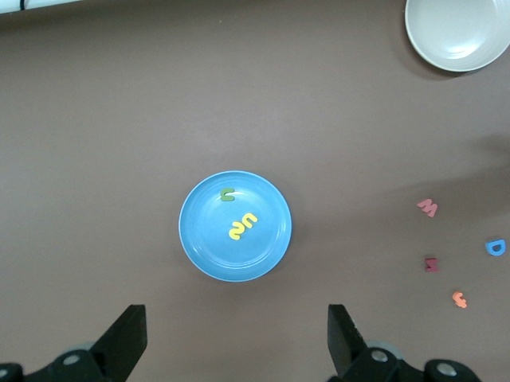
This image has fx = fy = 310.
Does the hand's line of travel pass the blue plate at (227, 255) at a distance of 40 millimetres or less?
A) No
B) Yes
A)
How far ahead, along the approach direction, is the blue plate from the gripper fingers?
A) 229 millimetres
B) 79 millimetres
C) 134 millimetres
D) 390 millimetres
D)
